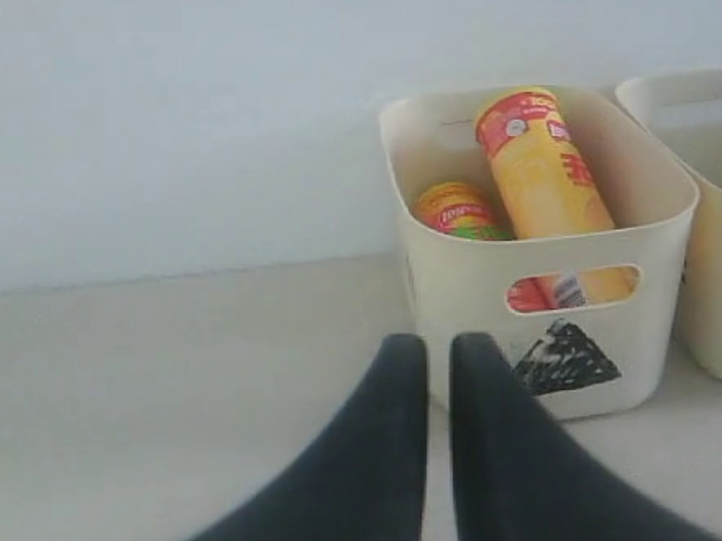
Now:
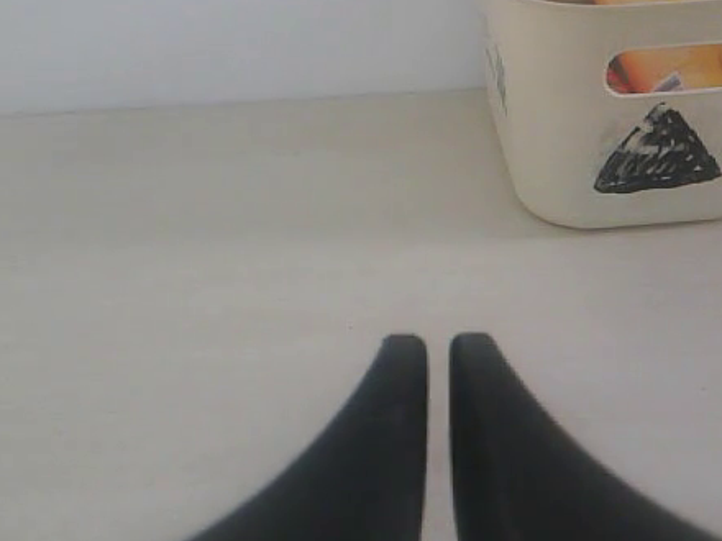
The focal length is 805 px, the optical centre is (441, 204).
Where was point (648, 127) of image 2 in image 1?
[550, 338]
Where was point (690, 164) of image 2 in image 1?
[591, 368]
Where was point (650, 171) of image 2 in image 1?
[555, 376]
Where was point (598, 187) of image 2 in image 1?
hidden
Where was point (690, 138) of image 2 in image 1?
[589, 346]
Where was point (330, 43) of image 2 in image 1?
[243, 220]
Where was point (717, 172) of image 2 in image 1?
[616, 374]
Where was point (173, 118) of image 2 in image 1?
[81, 303]
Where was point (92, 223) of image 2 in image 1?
out of view
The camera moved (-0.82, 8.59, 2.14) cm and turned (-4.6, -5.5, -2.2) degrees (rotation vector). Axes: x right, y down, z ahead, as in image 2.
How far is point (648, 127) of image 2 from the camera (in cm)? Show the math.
Match in image 1: (550, 338)
Lens distortion: small
Corrected for the turn = (550, 338) rotated by (4.6, 5.5, 2.2) degrees = (624, 280)
Shift in y = 280 - 127 = 153 px
Pixels from centre = 280 - 204 = 76 px
Depth = (focal length * move down - pixels from centre * move ahead) / shift = (805 * 8.59 - 76 * 2.14) / 153 = (6914.95 - 162.64) / 153 = 6752.31 / 153 = 44.1 cm
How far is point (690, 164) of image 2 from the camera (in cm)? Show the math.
Match in image 1: (591, 368)
Lens distortion: small
Corrected for the turn = (591, 368) rotated by (4.6, 5.5, 2.2) degrees = (665, 312)
Shift in y = 312 - 164 = 148 px
Pixels from centre = 312 - 204 = 108 px
Depth = (focal length * move down - pixels from centre * move ahead) / shift = (805 * 8.59 - 108 * 2.14) / 148 = (6914.95 - 231.12) / 148 = 6683.83 / 148 = 45.2 cm
